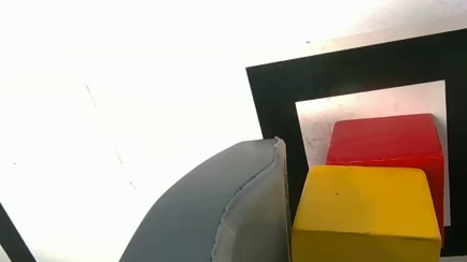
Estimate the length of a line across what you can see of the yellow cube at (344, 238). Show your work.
Real size ≈ 4.1 cm
Opposite edges: (291, 236), (440, 242)
Size in pixels = √((440 - 291)² + (242 - 236)²) = 149 px
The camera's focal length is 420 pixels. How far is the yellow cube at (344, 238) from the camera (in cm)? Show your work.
Distance from the camera = focal length × real size / size in pixels = 420 × 4.1 / 149 = 11.6 cm
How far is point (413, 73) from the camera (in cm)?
16.6
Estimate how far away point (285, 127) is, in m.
0.189
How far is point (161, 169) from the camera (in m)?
0.213
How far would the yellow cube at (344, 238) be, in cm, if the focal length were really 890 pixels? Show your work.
Distance from the camera = focal length × real size / size in pixels = 890 × 4.1 / 149 = 24.5 cm
